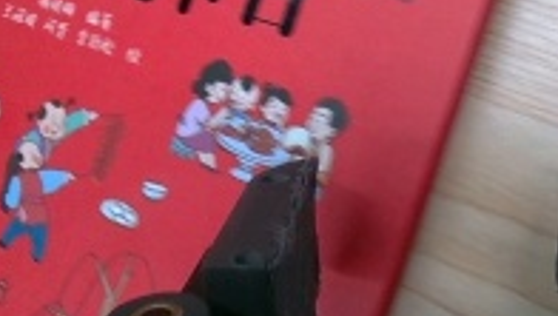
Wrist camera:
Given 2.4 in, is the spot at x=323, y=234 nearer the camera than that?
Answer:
No.
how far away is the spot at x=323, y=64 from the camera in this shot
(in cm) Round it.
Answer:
Approx. 12 cm.
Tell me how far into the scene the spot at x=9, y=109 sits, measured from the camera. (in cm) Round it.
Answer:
Approx. 16 cm.
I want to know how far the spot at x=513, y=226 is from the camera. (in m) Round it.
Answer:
Approx. 0.11 m.
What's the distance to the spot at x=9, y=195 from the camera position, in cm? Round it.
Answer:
Approx. 16 cm.
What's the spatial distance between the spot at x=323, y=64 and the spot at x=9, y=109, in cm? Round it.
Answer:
Approx. 8 cm.
